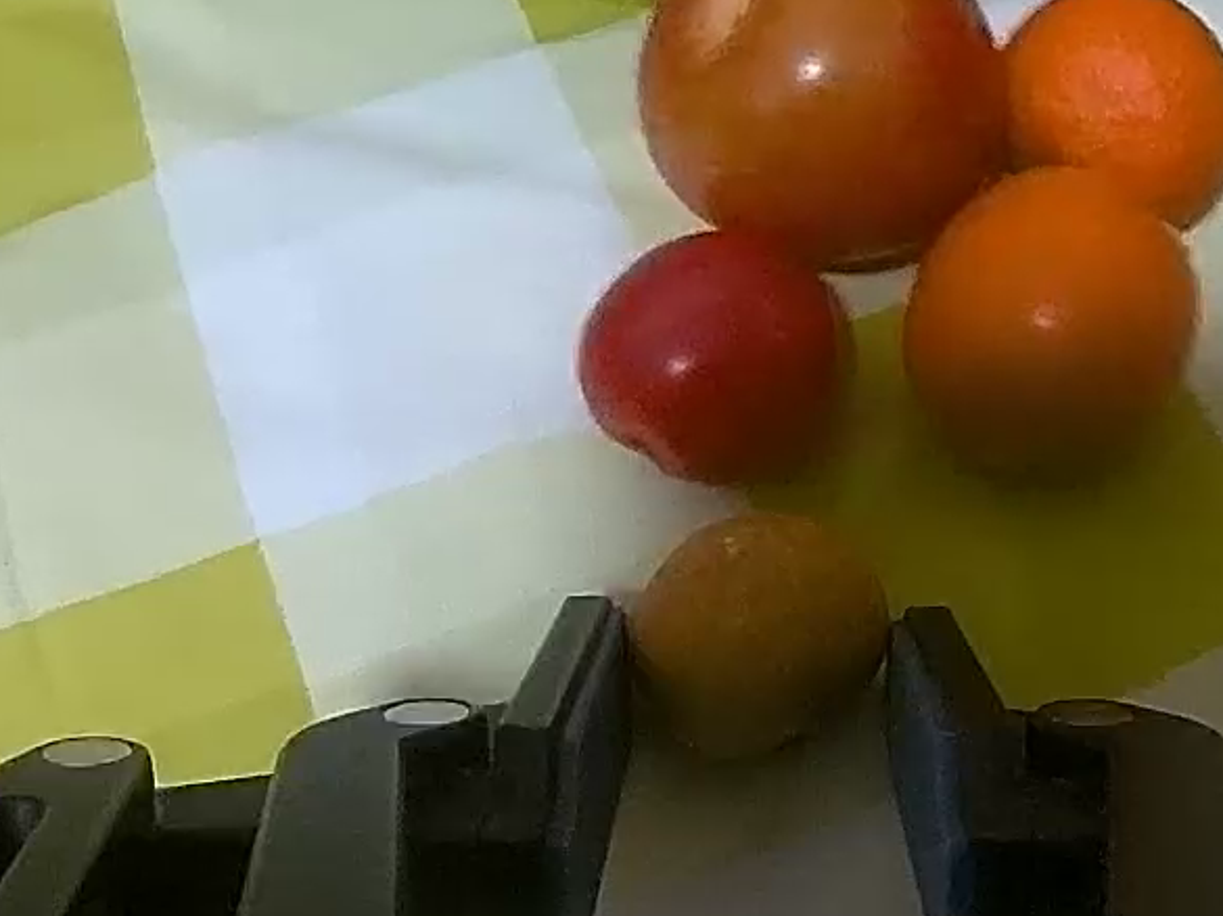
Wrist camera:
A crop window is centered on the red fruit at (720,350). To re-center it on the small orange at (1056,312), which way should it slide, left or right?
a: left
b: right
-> b: right
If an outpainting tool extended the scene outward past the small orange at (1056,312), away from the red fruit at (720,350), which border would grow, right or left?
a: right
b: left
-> a: right
